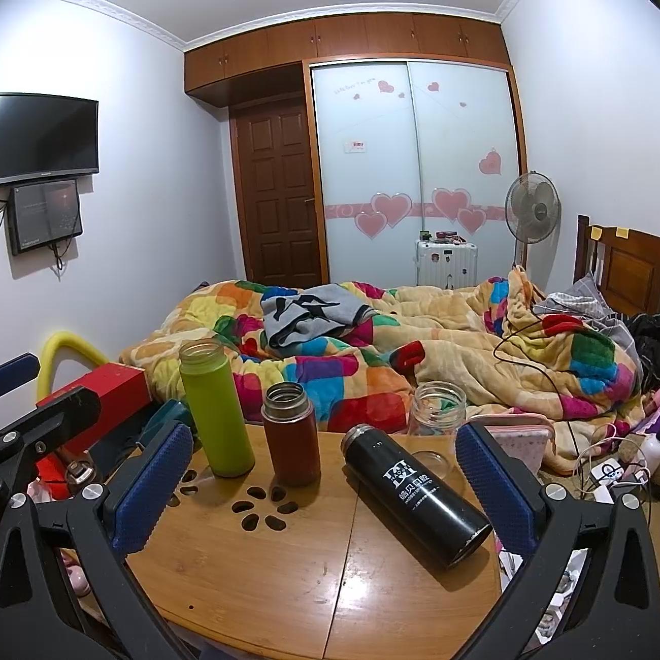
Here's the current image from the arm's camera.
<question>Tapping the black flask @ <417, 499> on its right side as the camera sees it: will that move the black flask @ <417, 499> away from the green flask @ <217, 411>?</question>
<answer>no</answer>
<question>If the black flask @ <417, 499> and the green flask @ <217, 411> were both pushed rightward across the camera's view, which of the black flask @ <417, 499> or the green flask @ <217, 411> would be in the lead?</question>
<answer>the black flask</answer>
